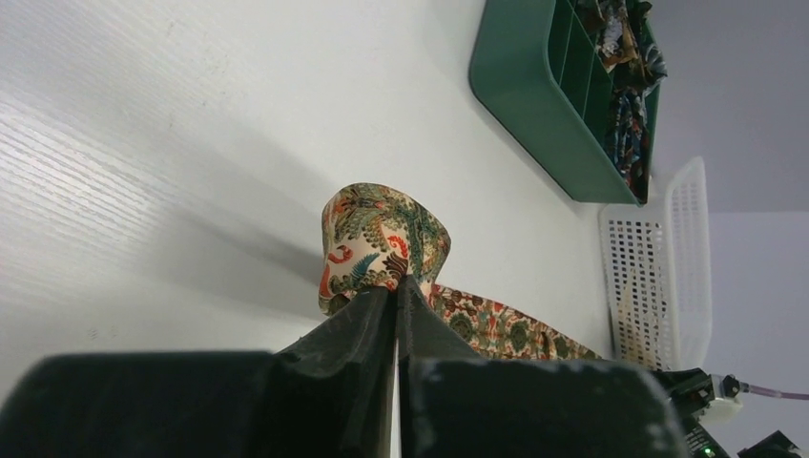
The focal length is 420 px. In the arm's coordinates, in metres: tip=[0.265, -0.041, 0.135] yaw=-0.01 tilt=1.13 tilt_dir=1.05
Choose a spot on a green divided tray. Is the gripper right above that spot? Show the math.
Green divided tray: at (540, 80)
Going straight down, the gripper lands at: (244, 265)
Gap right in the picture: about 0.213 m
Gap up in the picture: about 0.148 m
Picture right, in the arm's axes = (cos(yaw), sin(yaw)) = (cos(-0.01), sin(-0.01)) = (1.000, -0.010)
Picture up, in the arm's axes = (-sin(yaw), cos(yaw)) = (0.010, 1.000)
Move = gap right * picture right + gap up * picture up = 0.213 * (1.000, -0.010) + 0.148 * (0.010, 1.000) = (0.214, 0.146) m
Goal = tip + move = (0.265, -0.041) + (0.214, 0.146) = (0.479, 0.105) m
Distance to move = sqrt(0.214^2 + 0.146^2) = 0.259 m
Lined up (within 0.02 m)? 0.259 >= 0.02, so no
